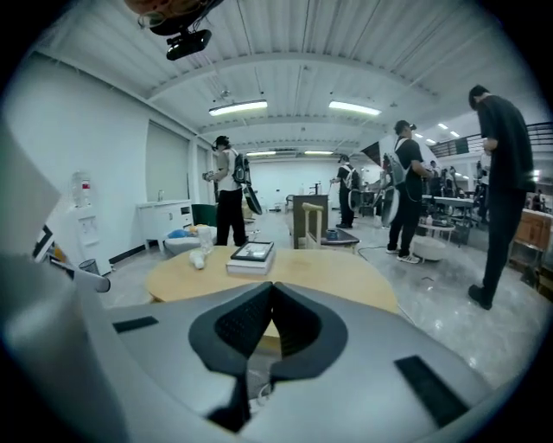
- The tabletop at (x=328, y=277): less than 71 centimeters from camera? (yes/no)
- yes
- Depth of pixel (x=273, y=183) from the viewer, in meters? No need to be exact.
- around 4.86 meters
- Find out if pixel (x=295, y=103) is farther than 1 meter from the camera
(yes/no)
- yes
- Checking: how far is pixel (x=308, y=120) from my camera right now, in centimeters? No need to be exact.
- around 286 centimeters
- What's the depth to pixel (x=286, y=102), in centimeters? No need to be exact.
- around 231 centimeters
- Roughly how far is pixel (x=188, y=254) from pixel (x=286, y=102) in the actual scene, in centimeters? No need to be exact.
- around 329 centimeters
